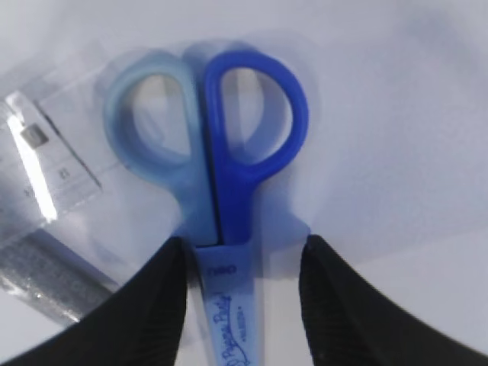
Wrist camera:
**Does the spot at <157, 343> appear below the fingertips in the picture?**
Yes.

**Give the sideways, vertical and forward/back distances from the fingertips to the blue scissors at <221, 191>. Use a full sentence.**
The fingertips will meet the blue scissors at <221, 191> after a gripper-frame move of 6 mm left, 24 mm up and 7 mm back.

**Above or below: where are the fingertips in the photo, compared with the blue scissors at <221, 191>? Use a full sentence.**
The fingertips appear below the blue scissors at <221, 191> in the photo.

